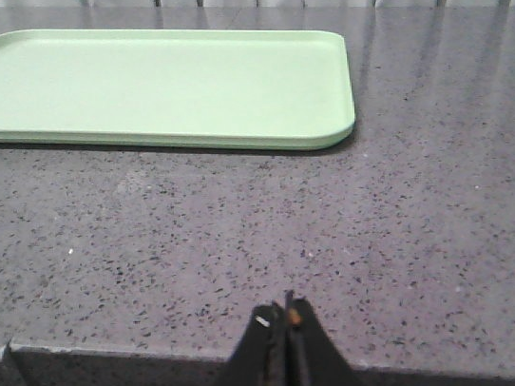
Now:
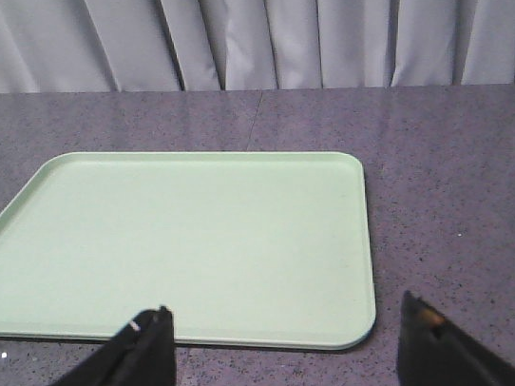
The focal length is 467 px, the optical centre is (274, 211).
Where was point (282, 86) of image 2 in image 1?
[262, 5]
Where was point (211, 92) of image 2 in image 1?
[187, 8]
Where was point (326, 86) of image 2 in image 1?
[308, 6]
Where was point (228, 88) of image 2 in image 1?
[205, 5]
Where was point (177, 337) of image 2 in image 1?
[126, 141]
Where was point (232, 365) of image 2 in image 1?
[188, 163]
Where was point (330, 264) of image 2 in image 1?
[305, 100]
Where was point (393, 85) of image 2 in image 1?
[377, 5]
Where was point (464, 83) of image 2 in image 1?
[448, 5]
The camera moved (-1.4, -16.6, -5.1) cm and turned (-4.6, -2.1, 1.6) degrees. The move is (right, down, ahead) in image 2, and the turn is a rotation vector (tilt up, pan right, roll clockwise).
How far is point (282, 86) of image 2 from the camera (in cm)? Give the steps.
Same point in image 1: (262, 5)
Lens distortion: small
Without the rotation = (262, 5) rotated by (4.6, 2.1, -1.6) degrees = (272, -41)
Disparity in y = -41 - 86 = -127 px
Pixels from centre = -41 - 211 = -252 px
Depth = (focal length * move down - pixels from centre * move ahead) / disparity = (467 * (-16.6) - (-252) * (-5.1)) / (-127) = (-7752.2 - 1285.2) / (-127) = -9037.4 / (-127) = 71.2 cm
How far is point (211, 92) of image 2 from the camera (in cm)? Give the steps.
Same point in image 1: (187, 8)
Lens distortion: small
Without the rotation = (187, 8) rotated by (4.6, 2.1, -1.6) degrees = (195, -34)
Disparity in y = -34 - 92 = -126 px
Pixels from centre = -34 - 211 = -245 px
Depth = (focal length * move down - pixels from centre * move ahead) / disparity = (467 * (-16.6) - (-245) * (-5.1)) / (-126) = (-7752.2 - 1249.5) / (-126) = -9001.7 / (-126) = 71.4 cm
